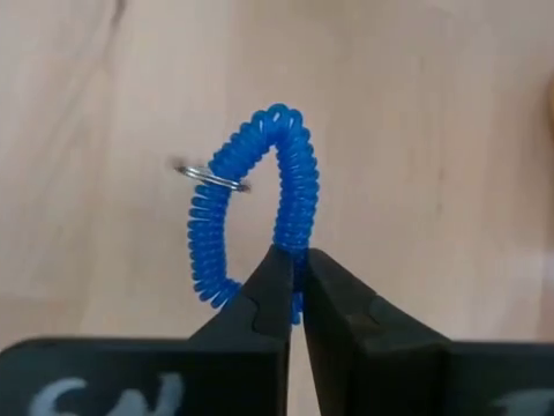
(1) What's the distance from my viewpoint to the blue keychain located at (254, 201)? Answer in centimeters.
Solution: 17.0
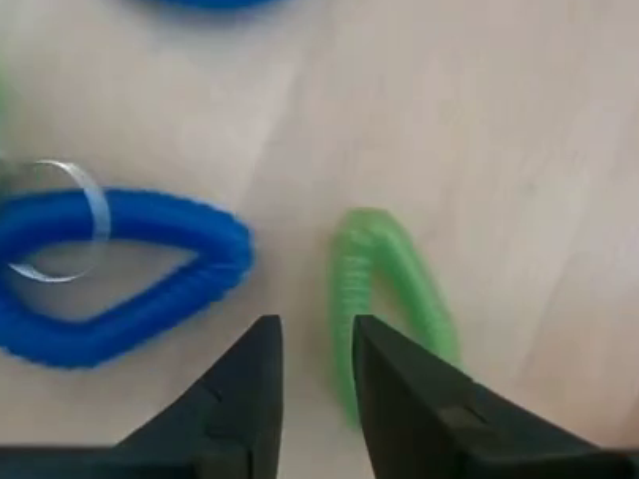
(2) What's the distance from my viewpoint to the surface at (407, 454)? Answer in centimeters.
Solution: 7.6
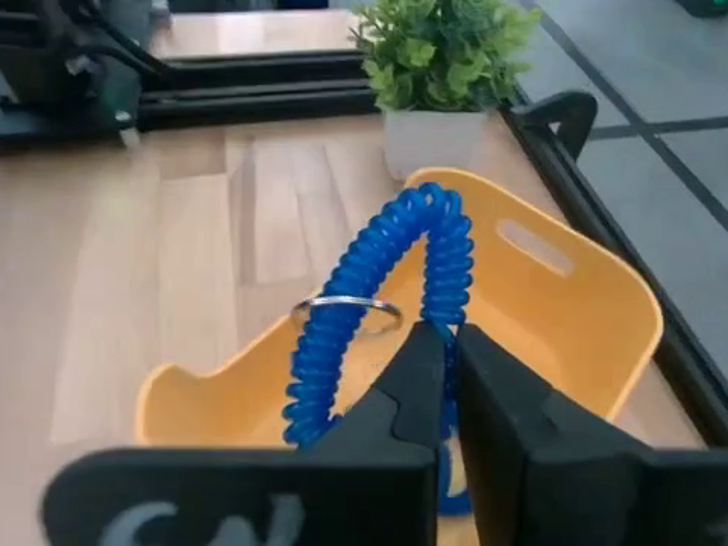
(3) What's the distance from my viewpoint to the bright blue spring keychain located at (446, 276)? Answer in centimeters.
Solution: 10.5
